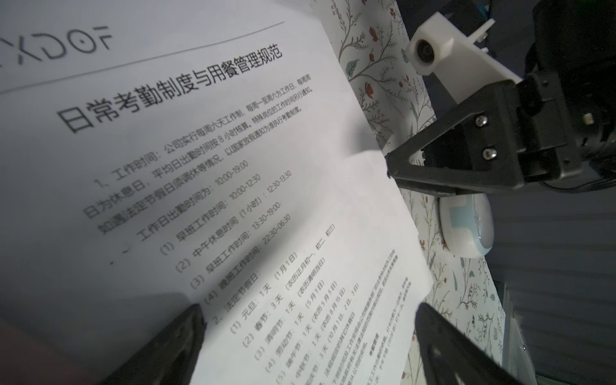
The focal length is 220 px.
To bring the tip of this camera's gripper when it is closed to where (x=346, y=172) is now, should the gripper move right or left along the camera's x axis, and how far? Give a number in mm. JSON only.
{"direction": "right", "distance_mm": 33}

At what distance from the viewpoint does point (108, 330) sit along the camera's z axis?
0.079 meters

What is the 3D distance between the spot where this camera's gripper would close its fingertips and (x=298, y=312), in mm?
41

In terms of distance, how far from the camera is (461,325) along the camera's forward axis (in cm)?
28.8

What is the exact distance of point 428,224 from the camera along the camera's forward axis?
0.266m

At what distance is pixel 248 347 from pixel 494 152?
18.3cm

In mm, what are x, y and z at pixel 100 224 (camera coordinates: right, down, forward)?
(-79, 11, 82)

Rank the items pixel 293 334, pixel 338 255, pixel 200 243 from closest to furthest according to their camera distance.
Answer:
pixel 200 243
pixel 293 334
pixel 338 255

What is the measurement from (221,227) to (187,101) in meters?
0.061

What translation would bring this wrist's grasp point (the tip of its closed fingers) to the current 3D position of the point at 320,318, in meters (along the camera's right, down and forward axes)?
(0.009, 0.026, 0.047)

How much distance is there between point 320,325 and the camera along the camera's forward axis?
14.1 centimetres

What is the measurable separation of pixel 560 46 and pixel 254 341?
28.9cm

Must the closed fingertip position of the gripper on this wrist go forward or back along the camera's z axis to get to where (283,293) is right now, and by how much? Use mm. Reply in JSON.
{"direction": "forward", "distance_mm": 33}

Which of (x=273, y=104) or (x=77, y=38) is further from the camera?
(x=273, y=104)

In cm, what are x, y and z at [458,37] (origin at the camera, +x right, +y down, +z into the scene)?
(11.5, -11.2, 16.6)

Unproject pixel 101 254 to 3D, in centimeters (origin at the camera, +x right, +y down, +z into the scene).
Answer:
(-7.7, 2.2, 8.1)

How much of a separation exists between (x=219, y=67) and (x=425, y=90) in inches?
12.46

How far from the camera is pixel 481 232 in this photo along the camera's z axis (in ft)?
0.887

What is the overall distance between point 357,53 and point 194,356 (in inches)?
9.92

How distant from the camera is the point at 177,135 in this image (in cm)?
10.3

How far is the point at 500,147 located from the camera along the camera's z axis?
0.139m

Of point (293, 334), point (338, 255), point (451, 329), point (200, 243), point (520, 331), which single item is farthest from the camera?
point (520, 331)

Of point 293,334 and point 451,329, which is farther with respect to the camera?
point 293,334

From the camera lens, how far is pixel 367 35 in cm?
23.5

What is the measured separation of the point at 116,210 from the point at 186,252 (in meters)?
0.031

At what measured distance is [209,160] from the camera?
11.1 cm

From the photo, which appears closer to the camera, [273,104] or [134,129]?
[134,129]
